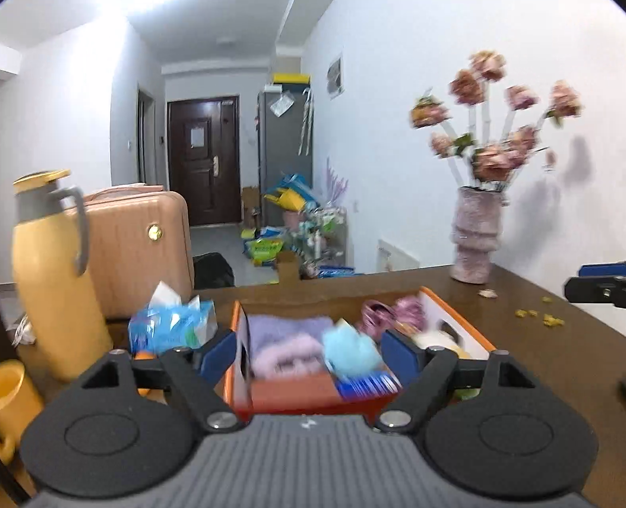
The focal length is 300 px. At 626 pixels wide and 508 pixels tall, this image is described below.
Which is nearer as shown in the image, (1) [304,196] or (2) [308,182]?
(1) [304,196]

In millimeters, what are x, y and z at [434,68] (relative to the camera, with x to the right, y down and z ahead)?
(509, -780, 985)

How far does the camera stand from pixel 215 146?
14.127 ft

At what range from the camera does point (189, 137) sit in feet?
13.633

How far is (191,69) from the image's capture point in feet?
11.772

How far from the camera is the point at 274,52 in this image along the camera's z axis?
128.89 inches

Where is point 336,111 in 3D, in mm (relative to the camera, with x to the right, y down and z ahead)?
(195, -1153, 2197)

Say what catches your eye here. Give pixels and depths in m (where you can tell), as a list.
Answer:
- wooden table (556,353): 0.377 m
- lilac fluffy towel (283,337): 0.427 m
- blue tissue pack (172,325): 0.410 m
- yellow thermos (49,282)
- orange-rimmed cardboard box (459,321): 0.398 m

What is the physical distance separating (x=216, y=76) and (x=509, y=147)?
4704 mm

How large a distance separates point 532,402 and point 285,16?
3.338 m

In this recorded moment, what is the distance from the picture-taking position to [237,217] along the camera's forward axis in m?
4.702

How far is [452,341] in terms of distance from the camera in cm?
37.3

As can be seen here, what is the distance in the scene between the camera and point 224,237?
3.968 metres

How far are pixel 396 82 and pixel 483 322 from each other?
1.298m

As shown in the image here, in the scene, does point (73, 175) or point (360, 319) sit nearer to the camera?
point (360, 319)

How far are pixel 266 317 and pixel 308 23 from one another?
125.42 inches

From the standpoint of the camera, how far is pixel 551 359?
36.5cm

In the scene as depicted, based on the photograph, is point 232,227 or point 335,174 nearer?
point 335,174
